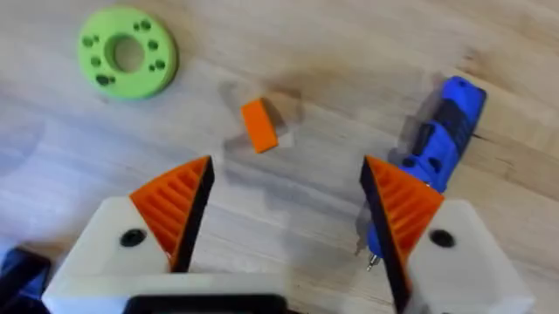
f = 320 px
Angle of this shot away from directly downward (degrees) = 13
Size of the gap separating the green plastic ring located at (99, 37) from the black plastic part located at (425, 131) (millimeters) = 254
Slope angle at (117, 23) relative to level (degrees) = 4
